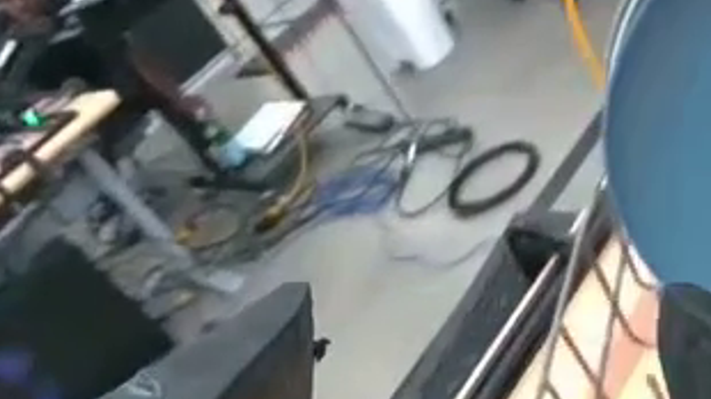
How far into the scene is the spot at pixel (44, 90), counting from the camera?
=> 8.6 ft.
I'm checking: the spot at pixel (21, 189) further than 4 ft from the camera?
=> Yes.
the spot at pixel (627, 386) vs the spot at pixel (88, 335), which is further away
=> The spot at pixel (88, 335).
Less than 13 ft from the camera: is that where the spot at pixel (72, 173) is?
=> Yes.
How far from the camera would you say the spot at pixel (354, 308) is?
=> 7.0 ft.
How long would a straight line from the spot at pixel (44, 90) to the spot at pixel (21, 189) be?
=> 2.1 ft.
Find the distance between the spot at pixel (12, 168) and the camera.
=> 6.9 ft.
Please give distance of the spot at pixel (627, 386) from the spot at pixel (88, 335).
=> 7.1 ft.
